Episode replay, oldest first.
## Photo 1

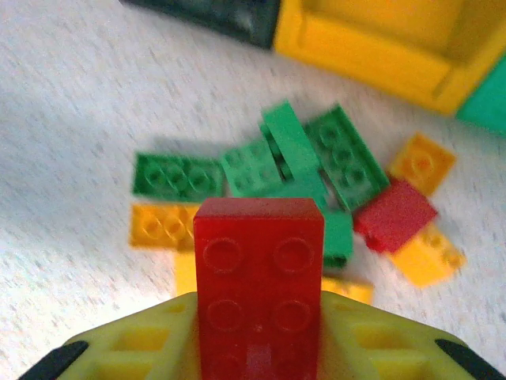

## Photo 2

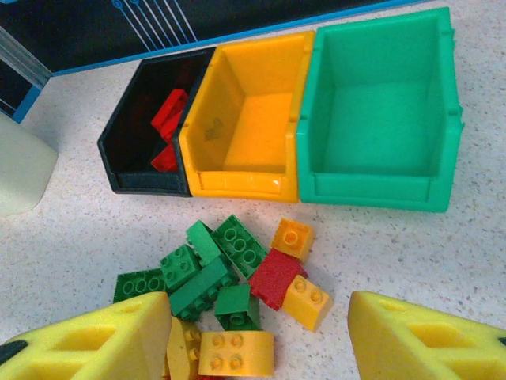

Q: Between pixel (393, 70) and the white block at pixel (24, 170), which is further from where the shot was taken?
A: The white block at pixel (24, 170), I'd say.
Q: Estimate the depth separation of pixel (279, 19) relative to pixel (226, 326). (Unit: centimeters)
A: Estimated 22.2cm.
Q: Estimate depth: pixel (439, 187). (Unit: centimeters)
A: Depth: 23.7cm.
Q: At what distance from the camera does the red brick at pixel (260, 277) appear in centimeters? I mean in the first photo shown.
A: Depth: 7.5cm.
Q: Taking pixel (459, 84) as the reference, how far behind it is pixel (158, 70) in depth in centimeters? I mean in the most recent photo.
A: Estimated 9.4cm.
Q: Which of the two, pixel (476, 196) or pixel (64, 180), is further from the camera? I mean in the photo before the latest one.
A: My answer is pixel (64, 180).
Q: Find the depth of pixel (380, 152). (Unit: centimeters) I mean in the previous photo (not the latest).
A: The camera is 22.1cm from pixel (380, 152).
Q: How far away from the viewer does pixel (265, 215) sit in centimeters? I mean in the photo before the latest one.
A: Roughly 7.5cm from the viewpoint.
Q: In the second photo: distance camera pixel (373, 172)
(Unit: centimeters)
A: The camera is 30.5cm from pixel (373, 172).
